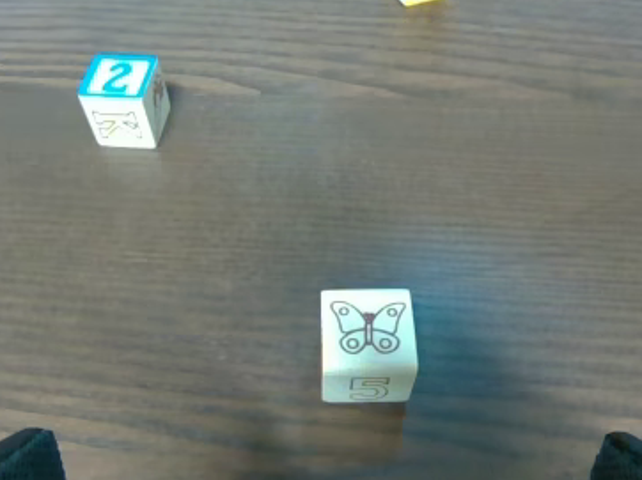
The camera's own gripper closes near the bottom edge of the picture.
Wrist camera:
Which way is the butterfly block seen at (366, 316), left or right of the gripper jaws?
right
What's the depth of the butterfly block seen at (366, 316) in this frame in mm?
approximately 186 mm
